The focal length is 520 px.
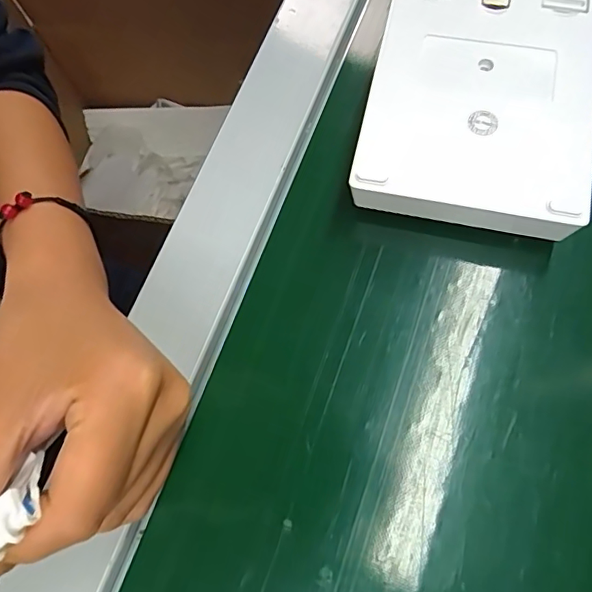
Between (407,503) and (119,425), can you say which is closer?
(119,425)

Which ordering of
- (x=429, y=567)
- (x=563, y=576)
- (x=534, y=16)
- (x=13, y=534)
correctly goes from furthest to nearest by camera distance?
(x=563, y=576) > (x=534, y=16) > (x=429, y=567) > (x=13, y=534)

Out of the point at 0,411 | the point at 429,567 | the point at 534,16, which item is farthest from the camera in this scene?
the point at 534,16

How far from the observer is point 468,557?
19.7 cm

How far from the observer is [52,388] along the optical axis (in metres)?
0.158

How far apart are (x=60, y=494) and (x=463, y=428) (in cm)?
14.7

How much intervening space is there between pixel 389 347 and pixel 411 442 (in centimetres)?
4.0

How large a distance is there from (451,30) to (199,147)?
33.27 inches

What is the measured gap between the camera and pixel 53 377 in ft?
0.529

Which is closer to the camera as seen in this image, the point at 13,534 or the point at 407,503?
the point at 13,534

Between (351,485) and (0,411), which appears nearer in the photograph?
(0,411)

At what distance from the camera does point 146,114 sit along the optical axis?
1023 mm

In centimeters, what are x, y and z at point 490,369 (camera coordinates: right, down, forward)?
(8.1, 3.0, 21.4)

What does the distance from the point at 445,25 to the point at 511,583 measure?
0.233m

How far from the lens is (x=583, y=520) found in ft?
2.465

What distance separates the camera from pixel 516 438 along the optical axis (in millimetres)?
205

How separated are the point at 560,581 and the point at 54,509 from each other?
80.7 centimetres

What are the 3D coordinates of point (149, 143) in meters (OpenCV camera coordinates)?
(-0.293, -0.306, 1.031)

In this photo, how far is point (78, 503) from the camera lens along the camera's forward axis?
0.468 ft

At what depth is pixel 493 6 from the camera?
0.751ft

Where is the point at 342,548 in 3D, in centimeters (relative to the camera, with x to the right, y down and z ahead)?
(1.8, 9.7, 20.2)

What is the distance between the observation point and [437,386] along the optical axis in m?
0.215
